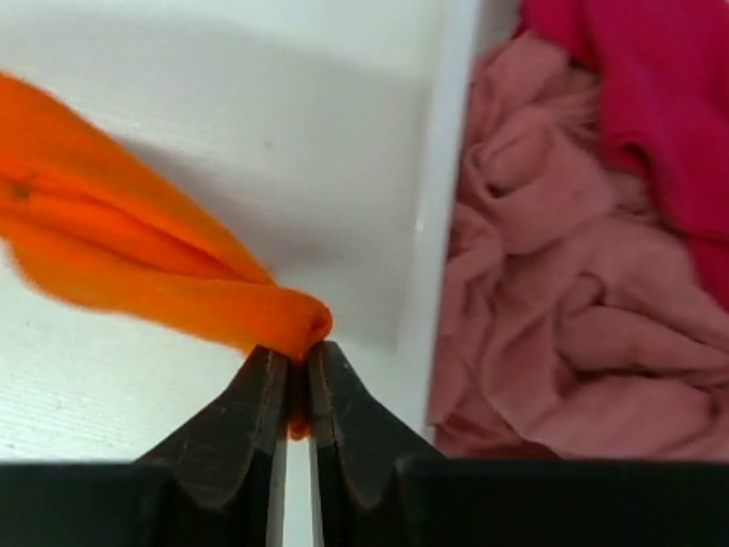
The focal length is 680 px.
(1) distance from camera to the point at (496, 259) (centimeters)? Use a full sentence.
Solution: Along the camera's viewing axis, the point at (496, 259) is 27.7 cm out.
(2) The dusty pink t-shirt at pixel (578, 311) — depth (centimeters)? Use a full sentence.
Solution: The camera is separated from the dusty pink t-shirt at pixel (578, 311) by 31.4 cm.
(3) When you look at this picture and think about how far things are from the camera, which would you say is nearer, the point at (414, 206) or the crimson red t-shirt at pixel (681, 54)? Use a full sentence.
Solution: Of the point at (414, 206) and the crimson red t-shirt at pixel (681, 54), nearest the camera position is the crimson red t-shirt at pixel (681, 54).
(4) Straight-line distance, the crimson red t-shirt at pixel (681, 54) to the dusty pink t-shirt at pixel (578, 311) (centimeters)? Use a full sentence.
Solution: The estimated distance from the dusty pink t-shirt at pixel (578, 311) to the crimson red t-shirt at pixel (681, 54) is 12.1 cm.
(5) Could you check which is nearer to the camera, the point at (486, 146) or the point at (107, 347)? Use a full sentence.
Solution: Depth-wise, of the point at (486, 146) and the point at (107, 347), the nearer is the point at (486, 146).
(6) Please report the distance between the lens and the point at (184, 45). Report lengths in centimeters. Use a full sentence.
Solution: The point at (184, 45) lies at roughly 34.2 cm from the camera.
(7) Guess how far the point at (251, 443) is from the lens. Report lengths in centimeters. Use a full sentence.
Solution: The point at (251, 443) appears at a camera distance of 8.5 cm.
